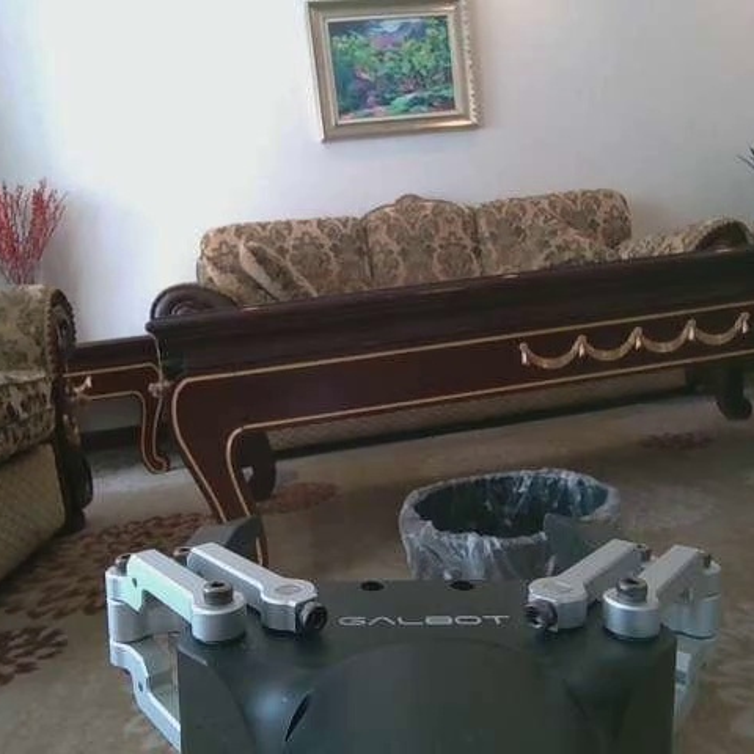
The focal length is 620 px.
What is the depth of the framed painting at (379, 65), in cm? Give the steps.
Actual size: about 77.7 cm
Edge pixels: (315, 71), (471, 57)
Size in pixels = sqrt((471 - 315)^2 + (71 - 57)^2) = 157 px
Depth = focal length * actual size / size in pixels = 620 * 77.7 / 157 = 306.8 cm
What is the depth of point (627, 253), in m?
2.703
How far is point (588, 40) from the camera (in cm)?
312.6
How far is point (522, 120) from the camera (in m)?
3.116
